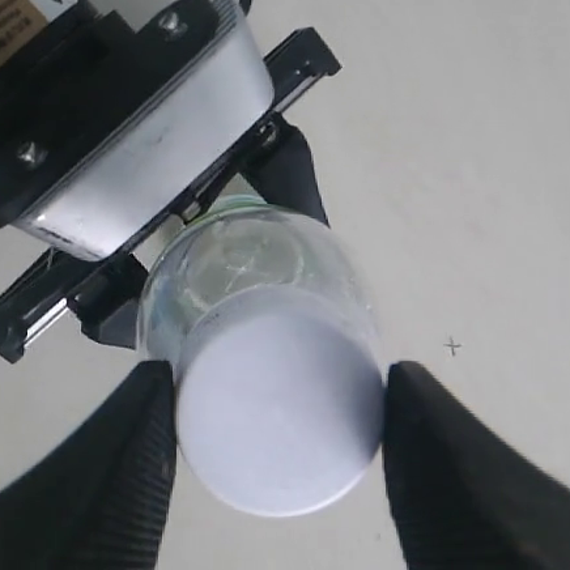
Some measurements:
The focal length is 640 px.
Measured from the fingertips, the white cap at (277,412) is 1 in away.
